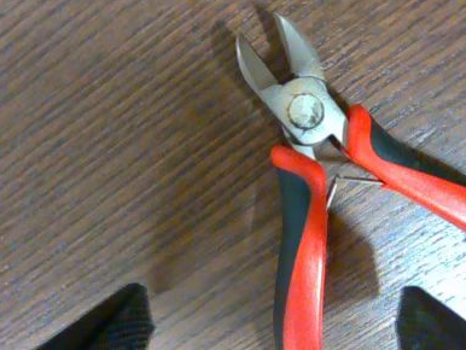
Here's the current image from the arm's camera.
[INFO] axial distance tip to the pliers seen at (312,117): 1.3 cm
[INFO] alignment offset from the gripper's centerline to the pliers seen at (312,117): right 1.0 cm, then up 4.3 cm
